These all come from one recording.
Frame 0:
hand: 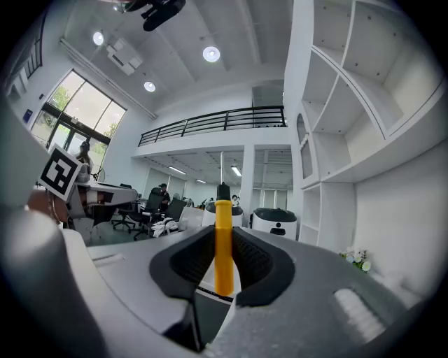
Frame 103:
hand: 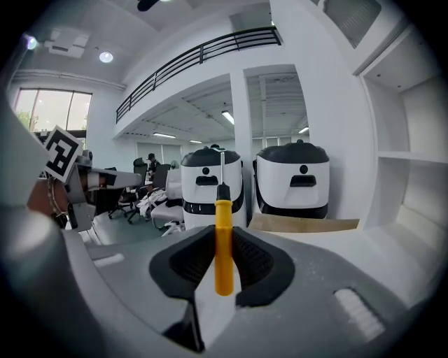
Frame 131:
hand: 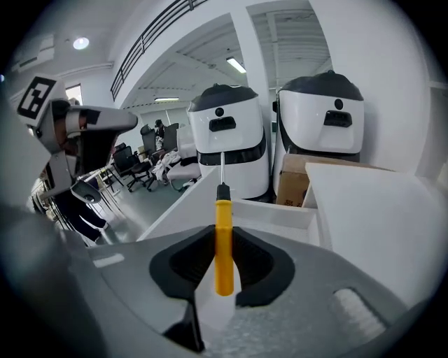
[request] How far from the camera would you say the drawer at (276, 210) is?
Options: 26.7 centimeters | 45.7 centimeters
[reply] 26.7 centimeters
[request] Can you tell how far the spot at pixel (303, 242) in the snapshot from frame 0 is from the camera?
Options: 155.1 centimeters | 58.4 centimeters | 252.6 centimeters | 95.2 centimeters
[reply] 58.4 centimeters
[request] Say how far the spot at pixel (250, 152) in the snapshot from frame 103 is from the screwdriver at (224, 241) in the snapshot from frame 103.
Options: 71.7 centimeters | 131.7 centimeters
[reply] 131.7 centimeters
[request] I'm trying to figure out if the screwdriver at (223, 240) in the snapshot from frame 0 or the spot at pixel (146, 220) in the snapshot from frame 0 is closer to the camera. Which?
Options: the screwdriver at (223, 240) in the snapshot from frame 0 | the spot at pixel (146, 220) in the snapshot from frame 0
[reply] the screwdriver at (223, 240) in the snapshot from frame 0
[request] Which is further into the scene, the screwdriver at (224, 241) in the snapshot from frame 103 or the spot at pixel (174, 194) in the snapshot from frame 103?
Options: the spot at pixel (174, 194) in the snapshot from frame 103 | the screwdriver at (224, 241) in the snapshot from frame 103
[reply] the spot at pixel (174, 194) in the snapshot from frame 103
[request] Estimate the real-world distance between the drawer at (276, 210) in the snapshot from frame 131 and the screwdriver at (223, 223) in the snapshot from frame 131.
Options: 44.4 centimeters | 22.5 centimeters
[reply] 22.5 centimeters
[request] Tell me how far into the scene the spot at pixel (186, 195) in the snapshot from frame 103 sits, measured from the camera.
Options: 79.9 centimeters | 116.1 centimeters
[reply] 79.9 centimeters
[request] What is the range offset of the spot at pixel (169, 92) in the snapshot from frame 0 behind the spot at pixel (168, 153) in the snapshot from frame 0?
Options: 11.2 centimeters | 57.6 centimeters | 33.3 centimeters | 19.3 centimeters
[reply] 57.6 centimeters
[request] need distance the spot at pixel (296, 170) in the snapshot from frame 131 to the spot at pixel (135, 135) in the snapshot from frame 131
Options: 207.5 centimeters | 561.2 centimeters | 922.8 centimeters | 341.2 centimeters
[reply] 561.2 centimeters
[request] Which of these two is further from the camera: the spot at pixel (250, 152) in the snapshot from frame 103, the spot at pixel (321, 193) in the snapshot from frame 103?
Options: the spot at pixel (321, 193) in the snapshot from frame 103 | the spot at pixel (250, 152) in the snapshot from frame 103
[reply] the spot at pixel (250, 152) in the snapshot from frame 103
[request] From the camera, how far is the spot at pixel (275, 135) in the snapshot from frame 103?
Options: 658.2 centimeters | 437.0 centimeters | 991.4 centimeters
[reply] 437.0 centimeters
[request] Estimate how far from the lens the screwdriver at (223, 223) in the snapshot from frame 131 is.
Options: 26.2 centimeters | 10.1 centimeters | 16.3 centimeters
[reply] 10.1 centimeters
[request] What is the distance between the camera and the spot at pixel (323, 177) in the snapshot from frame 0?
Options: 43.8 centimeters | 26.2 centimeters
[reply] 43.8 centimeters
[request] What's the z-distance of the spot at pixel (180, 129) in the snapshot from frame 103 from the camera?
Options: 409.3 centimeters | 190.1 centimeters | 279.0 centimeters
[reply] 409.3 centimeters
